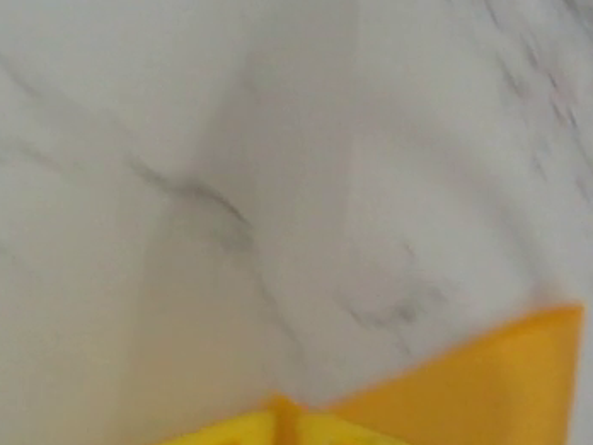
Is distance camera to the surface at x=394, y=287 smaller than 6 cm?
No
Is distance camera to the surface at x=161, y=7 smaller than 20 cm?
Yes
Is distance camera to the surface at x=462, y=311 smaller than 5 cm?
No
